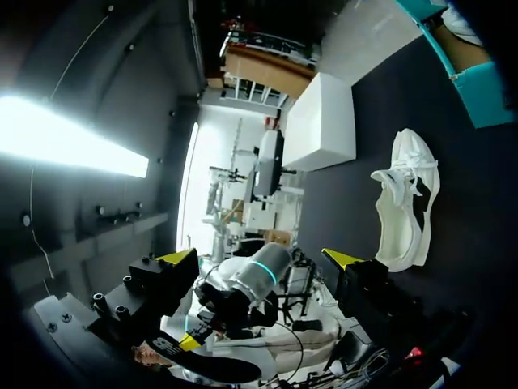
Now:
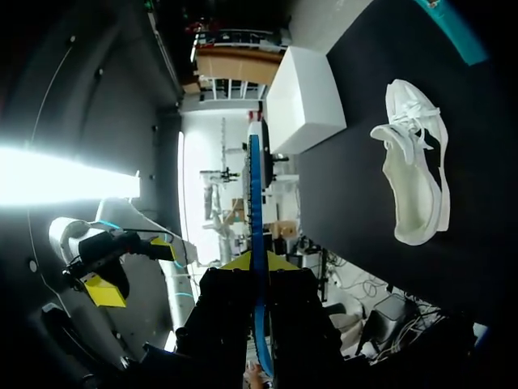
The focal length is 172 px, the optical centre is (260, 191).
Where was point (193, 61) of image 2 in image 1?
[221, 56]
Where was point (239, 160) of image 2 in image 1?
[248, 162]
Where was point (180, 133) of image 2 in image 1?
[196, 124]
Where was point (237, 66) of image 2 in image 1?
[264, 71]
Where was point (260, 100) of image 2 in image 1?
[279, 109]
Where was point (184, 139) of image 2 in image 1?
[198, 131]
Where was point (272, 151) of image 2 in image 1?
[283, 165]
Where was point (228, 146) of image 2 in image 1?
[240, 147]
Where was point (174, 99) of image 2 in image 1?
[196, 89]
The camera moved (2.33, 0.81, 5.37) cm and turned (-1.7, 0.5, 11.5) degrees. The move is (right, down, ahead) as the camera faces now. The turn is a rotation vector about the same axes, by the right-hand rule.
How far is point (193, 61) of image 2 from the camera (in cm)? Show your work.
Same point in image 1: (221, 56)
Lens distortion: too large to triangulate
Depth by eye ~ 338.1 cm
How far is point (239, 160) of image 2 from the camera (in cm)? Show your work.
Same point in image 1: (248, 162)
Lens distortion: small
With the camera's turn undone = (248, 162) rotated by (1.7, -0.5, -11.5) degrees = (240, 160)
Parallax in x = 240 - 239 = 1 px, too small to triangulate
Depth by eye ~ 424.2 cm
